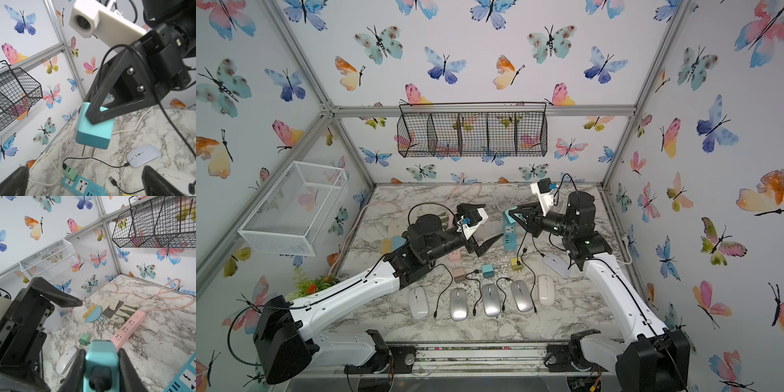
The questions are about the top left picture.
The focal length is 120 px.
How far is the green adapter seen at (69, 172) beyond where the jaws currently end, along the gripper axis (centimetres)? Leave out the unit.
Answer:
18.6
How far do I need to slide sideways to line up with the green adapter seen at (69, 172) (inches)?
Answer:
1.7 to the left
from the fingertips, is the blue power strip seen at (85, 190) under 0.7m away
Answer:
yes
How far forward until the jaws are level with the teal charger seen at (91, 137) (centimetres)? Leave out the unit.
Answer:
2.3
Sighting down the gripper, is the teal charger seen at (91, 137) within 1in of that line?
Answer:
yes
